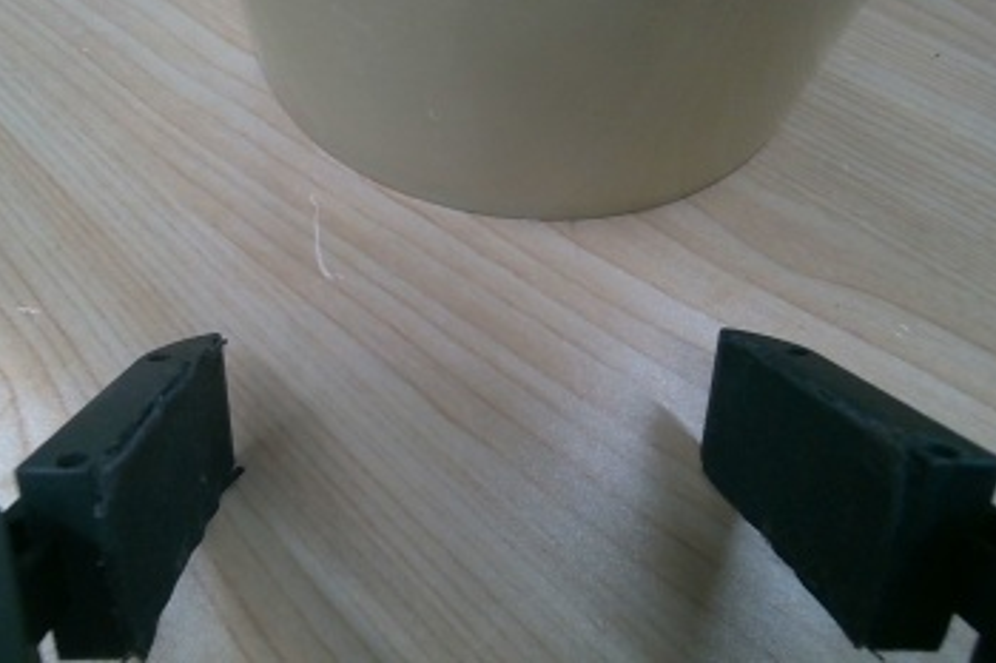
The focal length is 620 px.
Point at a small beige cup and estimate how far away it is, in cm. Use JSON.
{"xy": [550, 101], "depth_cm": 10.1}
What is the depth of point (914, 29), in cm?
15.5
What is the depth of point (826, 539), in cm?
6.7
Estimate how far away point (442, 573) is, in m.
0.094
